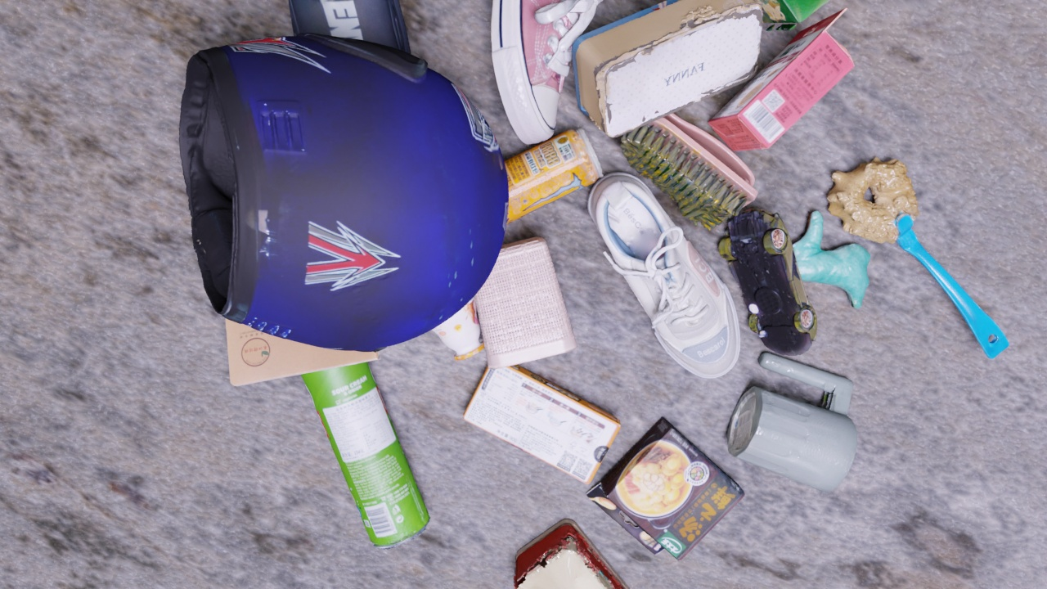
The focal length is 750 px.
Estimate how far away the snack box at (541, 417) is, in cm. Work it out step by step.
Opposite edges: (477, 385), (607, 452)
True size across the line of sight ≈ 15.5 cm
Size in pixels = √((607 − 477)² + (452 − 385)²) = 146 px
Distance = focal length × true size ÷ size in pixels = 750 × 15.5 ÷ 146 = 79.6 cm
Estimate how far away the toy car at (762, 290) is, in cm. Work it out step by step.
Opposite edges: (742, 211), (800, 354)
True size across the line of sight ≈ 15.7 cm
Size in pixels = √((800 − 742)² + (354 − 211)²) = 154 px
Distance = focal length × true size ÷ size in pixels = 750 × 15.7 ÷ 154 = 76.5 cm
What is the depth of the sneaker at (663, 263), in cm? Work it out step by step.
Opposite edges: (604, 176), (728, 372)
True size across the line of sight ≈ 23.1 cm
Size in pixels = √((728 − 604)² + (372 − 176)²) = 232 px
Distance = focal length × true size ÷ size in pixels = 750 × 23.1 ÷ 232 = 74.7 cm
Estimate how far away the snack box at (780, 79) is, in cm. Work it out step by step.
Opposite edges: (716, 133), (845, 10)
True size across the line of sight ≈ 16.6 cm
Size in pixels = √((845 − 716)² + (133 − 10)²) = 178 px
Distance = focal length × true size ÷ size in pixels = 750 × 16.6 ÷ 178 = 69.9 cm
